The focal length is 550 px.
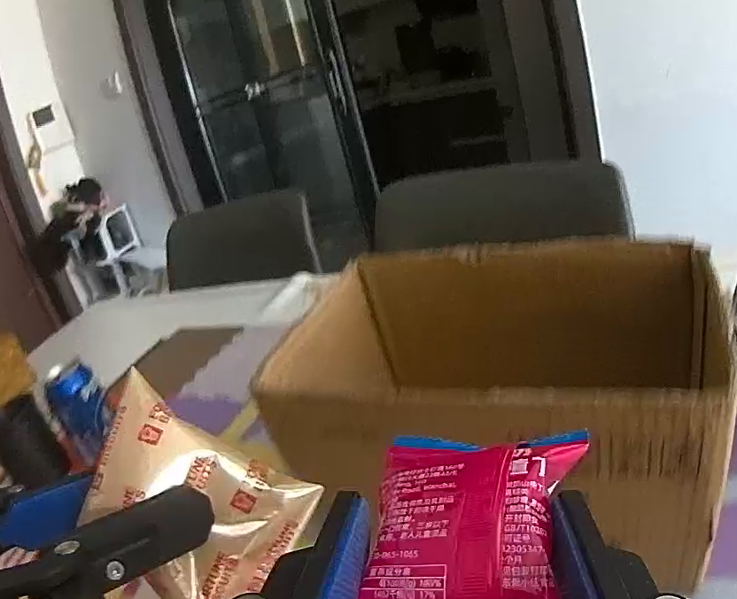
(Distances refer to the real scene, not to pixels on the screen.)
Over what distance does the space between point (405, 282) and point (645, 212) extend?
46.02 inches

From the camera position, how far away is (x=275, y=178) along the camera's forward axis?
6.385 feet

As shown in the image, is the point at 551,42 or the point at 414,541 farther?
the point at 551,42

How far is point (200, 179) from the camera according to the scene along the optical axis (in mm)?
2063

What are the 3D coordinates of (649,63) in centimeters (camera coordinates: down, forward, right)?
(-59.5, 110.9, 64.9)

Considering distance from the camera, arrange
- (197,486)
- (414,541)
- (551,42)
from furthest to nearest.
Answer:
(551,42)
(197,486)
(414,541)

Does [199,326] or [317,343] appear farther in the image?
[199,326]

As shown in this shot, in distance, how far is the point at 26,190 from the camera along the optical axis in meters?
2.01

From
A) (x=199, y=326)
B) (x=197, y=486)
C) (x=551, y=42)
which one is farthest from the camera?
(x=551, y=42)

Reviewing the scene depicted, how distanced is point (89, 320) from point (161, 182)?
3.545ft

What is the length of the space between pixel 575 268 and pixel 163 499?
26.7 centimetres

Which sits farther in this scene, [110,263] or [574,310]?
[110,263]

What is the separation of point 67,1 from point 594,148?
7.042ft

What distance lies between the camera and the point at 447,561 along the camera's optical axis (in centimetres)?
10.0

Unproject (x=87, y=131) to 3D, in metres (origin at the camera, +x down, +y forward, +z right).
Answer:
(-0.752, 2.101, -1.254)

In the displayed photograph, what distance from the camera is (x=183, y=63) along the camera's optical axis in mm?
1847

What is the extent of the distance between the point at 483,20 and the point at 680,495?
1.61 m

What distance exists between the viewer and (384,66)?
364.7 cm

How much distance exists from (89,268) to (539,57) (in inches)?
76.66

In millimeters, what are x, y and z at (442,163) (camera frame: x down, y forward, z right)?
(-915, 3559, 473)

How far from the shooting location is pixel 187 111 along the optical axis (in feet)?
6.35

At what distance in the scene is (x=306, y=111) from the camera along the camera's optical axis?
1.75 m

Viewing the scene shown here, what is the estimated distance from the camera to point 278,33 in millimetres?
1656
